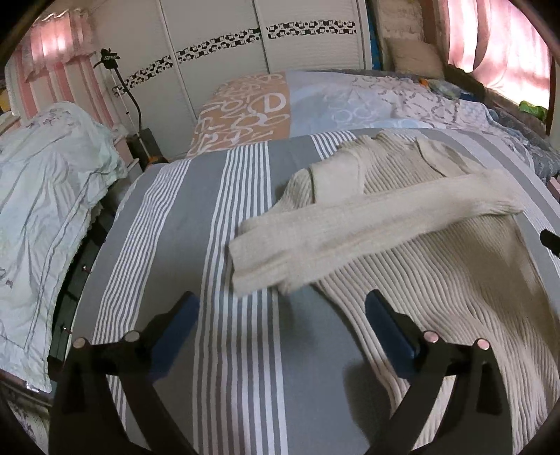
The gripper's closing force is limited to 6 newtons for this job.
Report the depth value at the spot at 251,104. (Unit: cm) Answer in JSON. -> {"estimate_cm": 106.9}
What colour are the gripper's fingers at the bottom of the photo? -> Black.
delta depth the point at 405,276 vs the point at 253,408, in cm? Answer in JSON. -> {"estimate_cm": 4.9}
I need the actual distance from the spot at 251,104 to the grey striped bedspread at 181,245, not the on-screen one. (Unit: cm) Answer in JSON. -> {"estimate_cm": 108.6}
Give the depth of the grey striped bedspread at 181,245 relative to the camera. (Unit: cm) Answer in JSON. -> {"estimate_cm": 26.9}
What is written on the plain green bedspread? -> The bedspread isn't plain green; it's grey with white stripes.
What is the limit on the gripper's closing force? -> 6 newtons.
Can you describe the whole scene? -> A bed with a striped cover fills most of the view, and a crumpled beige cloth or garment lies on top of it. Pale panels with a dark patterned band stand behind the bed, and pinkish curtains hang at both upper corners. Black gripper fingers reach in from the bottom edge.
